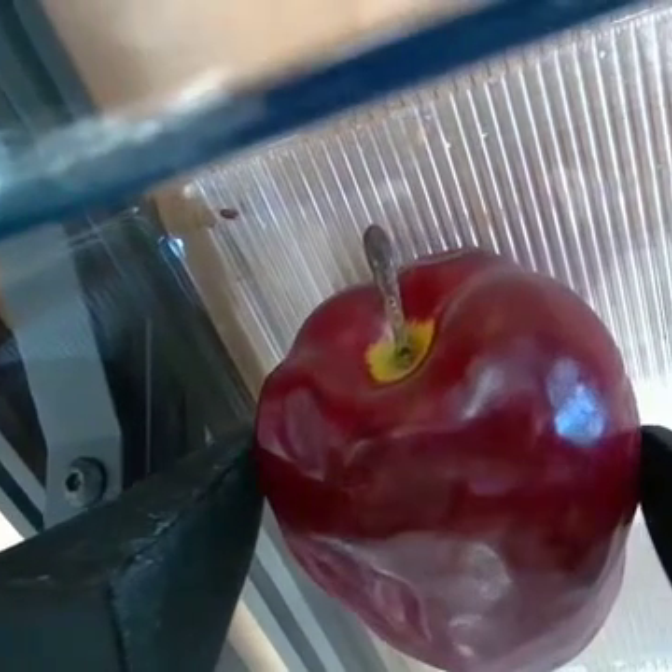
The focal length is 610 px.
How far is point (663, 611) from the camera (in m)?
0.173
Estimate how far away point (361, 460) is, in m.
0.088
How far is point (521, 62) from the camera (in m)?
0.109
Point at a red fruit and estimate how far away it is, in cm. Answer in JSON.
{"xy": [450, 458], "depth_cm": 8.5}
